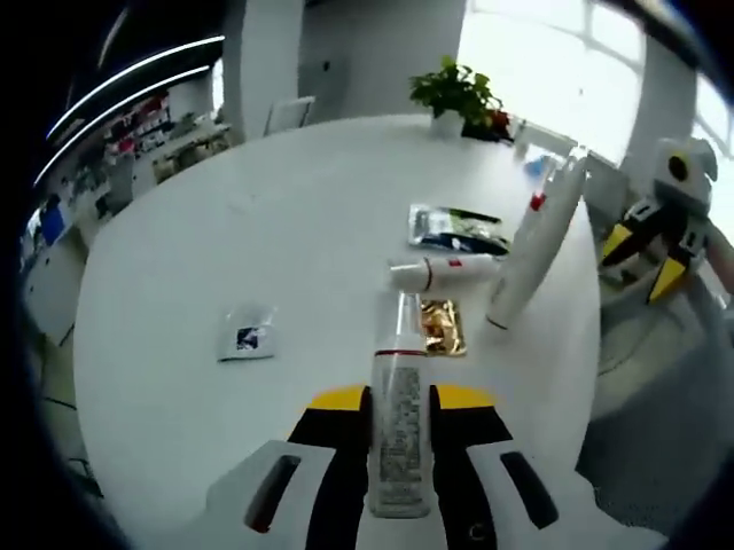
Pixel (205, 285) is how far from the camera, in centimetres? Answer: 23.0 centimetres
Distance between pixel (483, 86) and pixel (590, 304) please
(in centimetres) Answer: 91.4 centimetres
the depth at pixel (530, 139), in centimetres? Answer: 154.2 centimetres
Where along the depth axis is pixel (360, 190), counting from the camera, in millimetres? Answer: 405 millimetres
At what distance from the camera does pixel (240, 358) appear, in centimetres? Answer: 17.9 centimetres
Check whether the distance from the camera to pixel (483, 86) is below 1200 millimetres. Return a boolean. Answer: true
